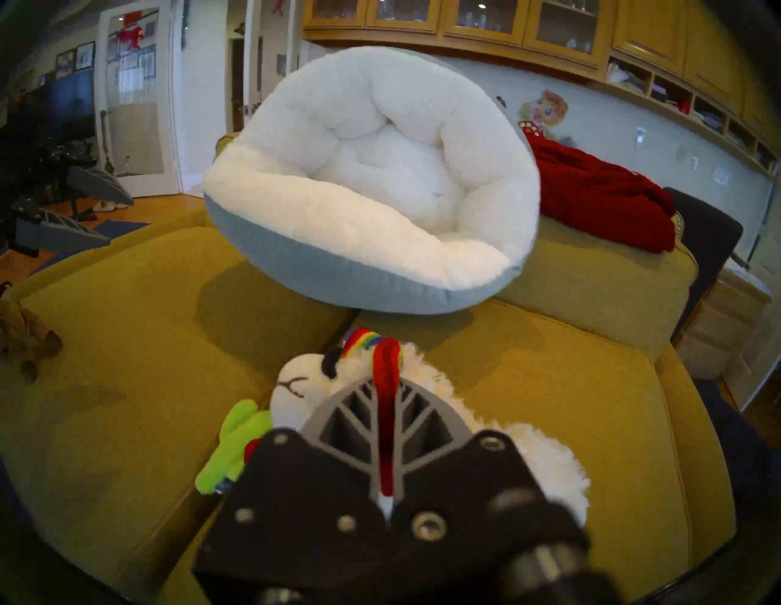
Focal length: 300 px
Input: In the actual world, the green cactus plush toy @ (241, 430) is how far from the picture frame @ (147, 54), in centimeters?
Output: 370.6 cm
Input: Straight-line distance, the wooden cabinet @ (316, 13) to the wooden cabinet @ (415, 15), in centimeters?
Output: 60.6 cm
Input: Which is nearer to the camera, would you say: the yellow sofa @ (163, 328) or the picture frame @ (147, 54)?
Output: the yellow sofa
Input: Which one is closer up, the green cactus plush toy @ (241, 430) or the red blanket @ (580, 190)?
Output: the green cactus plush toy
